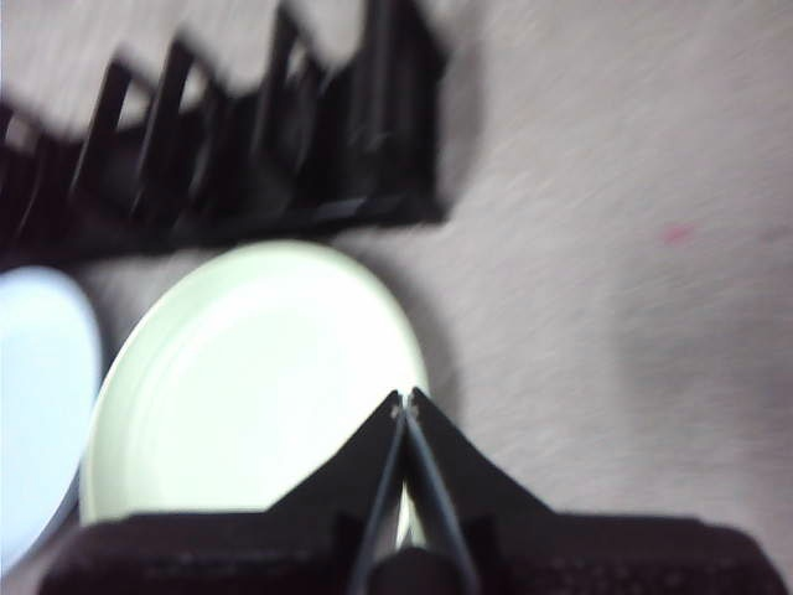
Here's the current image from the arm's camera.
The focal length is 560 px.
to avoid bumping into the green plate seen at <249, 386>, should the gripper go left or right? Right
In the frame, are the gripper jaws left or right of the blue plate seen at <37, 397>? Right
